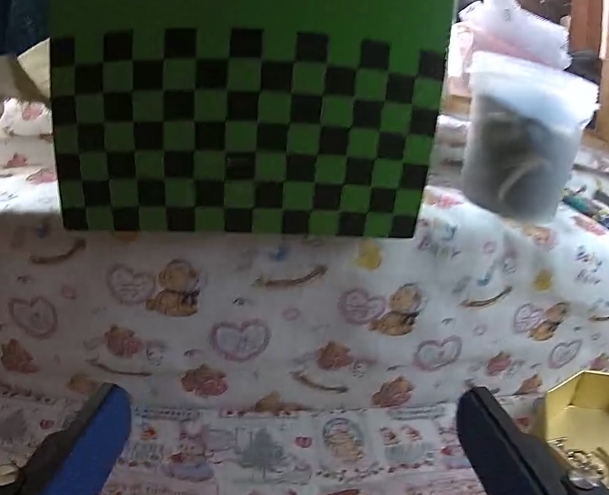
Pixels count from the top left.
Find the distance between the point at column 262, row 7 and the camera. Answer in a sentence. It's 0.145 m away.
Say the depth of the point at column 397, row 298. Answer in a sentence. I'd say 0.244 m.
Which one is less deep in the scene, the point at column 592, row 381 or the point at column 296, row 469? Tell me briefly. the point at column 296, row 469
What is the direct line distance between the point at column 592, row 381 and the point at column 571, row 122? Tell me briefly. About 0.199 m.
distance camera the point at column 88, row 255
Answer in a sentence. It's 0.206 m away.
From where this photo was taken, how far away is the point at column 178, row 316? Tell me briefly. Roughly 0.230 m from the viewpoint.
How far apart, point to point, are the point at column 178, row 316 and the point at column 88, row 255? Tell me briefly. 0.063 m
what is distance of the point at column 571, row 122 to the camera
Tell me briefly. Maybe 0.222 m.
